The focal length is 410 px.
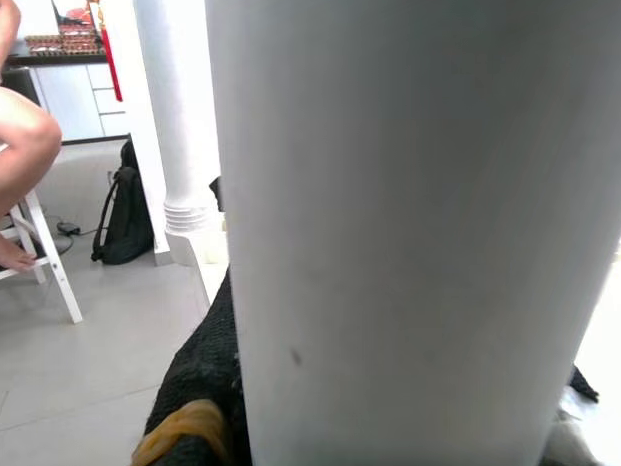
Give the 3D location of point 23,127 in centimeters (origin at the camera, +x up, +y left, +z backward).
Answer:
(27.2, 73.9, -104.2)

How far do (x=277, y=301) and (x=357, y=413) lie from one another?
0.02 metres

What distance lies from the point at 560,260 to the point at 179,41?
1.181 feet

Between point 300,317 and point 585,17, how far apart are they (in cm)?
4.4

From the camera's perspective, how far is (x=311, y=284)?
0.05 metres

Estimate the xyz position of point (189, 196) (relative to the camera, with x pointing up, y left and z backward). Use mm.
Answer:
(35, 117, -393)

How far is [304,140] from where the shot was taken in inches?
1.75

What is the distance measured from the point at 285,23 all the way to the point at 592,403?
0.242 feet

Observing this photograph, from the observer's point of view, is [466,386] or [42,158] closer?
[466,386]

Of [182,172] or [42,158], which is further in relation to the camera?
[42,158]

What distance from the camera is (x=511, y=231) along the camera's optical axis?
0.144 feet

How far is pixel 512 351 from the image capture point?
51mm

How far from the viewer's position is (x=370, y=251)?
4.7cm

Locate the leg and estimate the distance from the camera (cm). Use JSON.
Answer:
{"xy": [414, 222], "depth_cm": 4.4}

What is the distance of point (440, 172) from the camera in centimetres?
4.2

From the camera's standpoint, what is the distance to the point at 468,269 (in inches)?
1.80

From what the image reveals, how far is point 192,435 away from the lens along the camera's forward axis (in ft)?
0.20

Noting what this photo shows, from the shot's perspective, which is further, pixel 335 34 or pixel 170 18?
pixel 170 18
